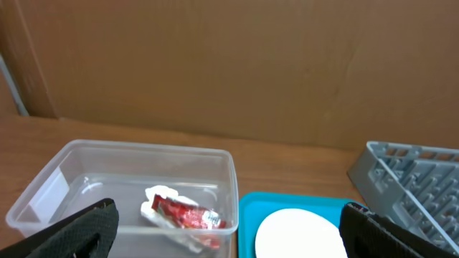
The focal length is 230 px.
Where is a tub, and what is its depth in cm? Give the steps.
Location: (43, 193)
Edges: (22, 193), (238, 208)
Size in the image = √((238 − 22)² + (208 − 193)²) = 217 px
Real size ≈ 31.6 cm
Distance from the camera = focal length × real size ÷ size in the image = 230 × 31.6 ÷ 217 = 33.5 cm
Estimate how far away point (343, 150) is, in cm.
73.7
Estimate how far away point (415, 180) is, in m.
0.618
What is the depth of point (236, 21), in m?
0.532
